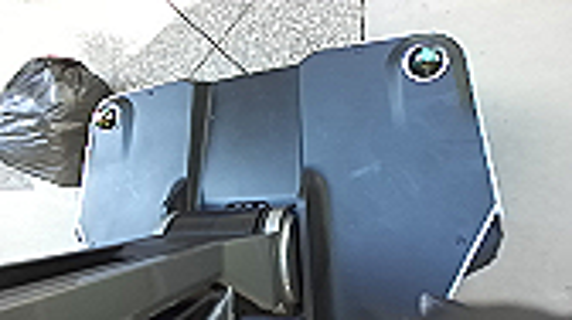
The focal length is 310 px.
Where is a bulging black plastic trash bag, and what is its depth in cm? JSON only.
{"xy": [52, 93], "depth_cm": 74.4}
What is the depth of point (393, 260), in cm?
38.3
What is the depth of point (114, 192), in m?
0.54
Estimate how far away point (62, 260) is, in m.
0.23
